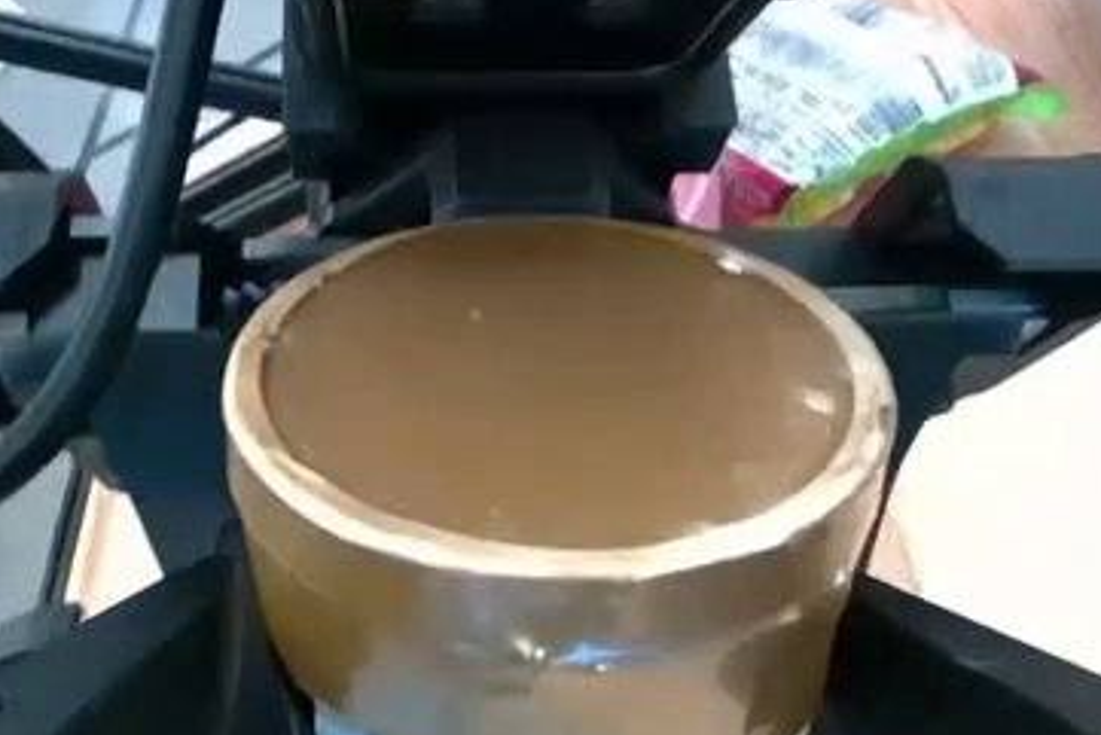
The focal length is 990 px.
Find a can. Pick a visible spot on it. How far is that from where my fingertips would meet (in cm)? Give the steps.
Where the fingertips would meet: at (533, 607), depth ~ 10.9 cm
Can: at (562, 407), depth ~ 8.7 cm
Forward = object depth - fingertip depth = 8.7 - 10.9 = -2.2 cm
Right of the fingertips ~ 0.0 cm
Down from the fingertips ~ -2.1 cm
Total distance = sqrt(forward**2 + right**2 + down**2) = sqrt((-2.2)**2 + 0.0**2 + (-2.1)**2) = 3.0 cm
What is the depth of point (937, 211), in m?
0.129
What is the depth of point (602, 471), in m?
0.079
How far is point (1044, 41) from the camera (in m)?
0.400
